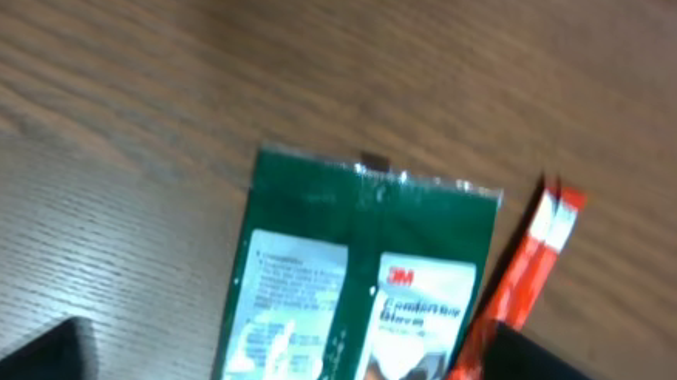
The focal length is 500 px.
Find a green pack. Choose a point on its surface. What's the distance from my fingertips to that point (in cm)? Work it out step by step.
Where the fingertips would meet: at (274, 346), depth ≈ 9.5 cm
Green pack: at (362, 246), depth ≈ 26.1 cm
Forward = object depth - fingertip depth = 26.1 - 9.5 = 16.6 cm
Right of the fingertips ≈ 4.4 cm
Down from the fingertips ≈ 0.7 cm
Total distance = sqrt(forward^2 + right^2 + down^2) = sqrt(16.6^2 + 4.4^2 + 0.7^2) = 17.2 cm
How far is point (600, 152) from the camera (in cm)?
28.8
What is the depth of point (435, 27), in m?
0.26
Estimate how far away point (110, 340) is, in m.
0.26
